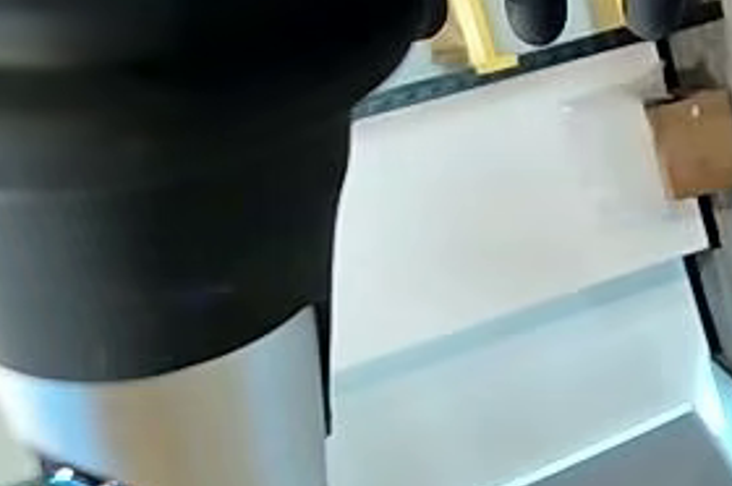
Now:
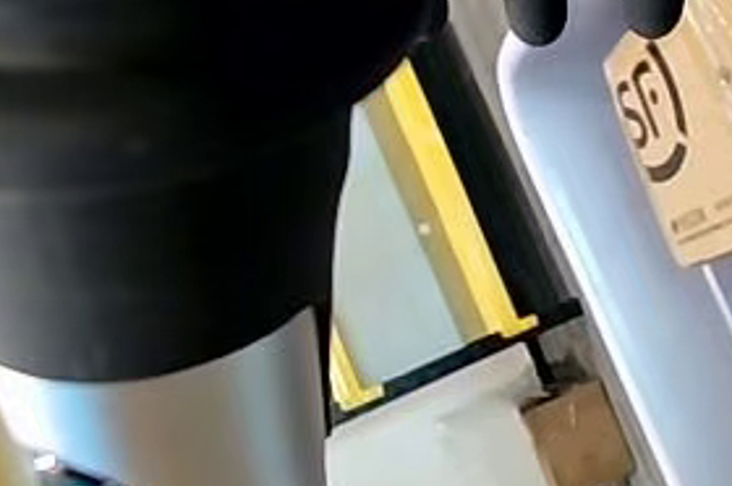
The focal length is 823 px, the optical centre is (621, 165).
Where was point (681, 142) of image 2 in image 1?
out of view
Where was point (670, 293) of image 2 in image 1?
out of view
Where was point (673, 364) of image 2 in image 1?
out of view
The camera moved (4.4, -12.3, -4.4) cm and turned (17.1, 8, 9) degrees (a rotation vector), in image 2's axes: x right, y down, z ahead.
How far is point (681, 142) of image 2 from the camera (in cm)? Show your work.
Same point in image 1: out of view, so can't triangulate
Estimated depth ≈ 50.1 cm
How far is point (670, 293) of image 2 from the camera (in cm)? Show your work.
Same point in image 1: out of view, so can't triangulate
Estimated depth ≈ 56.7 cm
